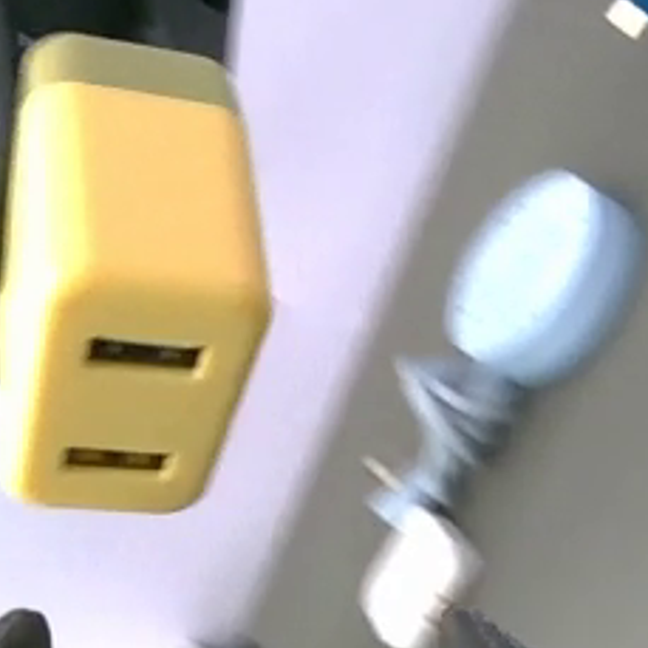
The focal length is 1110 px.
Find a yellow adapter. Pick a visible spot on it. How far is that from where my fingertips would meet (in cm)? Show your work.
Where the fingertips would meet: at (243, 629), depth ~ 14.9 cm
Yellow adapter: at (137, 298), depth ~ 11.2 cm
Ahead = object depth - fingertip depth = 11.2 - 14.9 = -3.7 cm
Right of the fingertips ~ -1.0 cm
Down from the fingertips ~ -3.8 cm
Distance = sqrt(ahead**2 + right**2 + down**2) = sqrt((-3.7)**2 + (-1.0)**2 + (-3.8)**2) = 5.4 cm
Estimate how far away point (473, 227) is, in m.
0.685
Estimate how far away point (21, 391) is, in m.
0.123
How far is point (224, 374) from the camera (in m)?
0.122
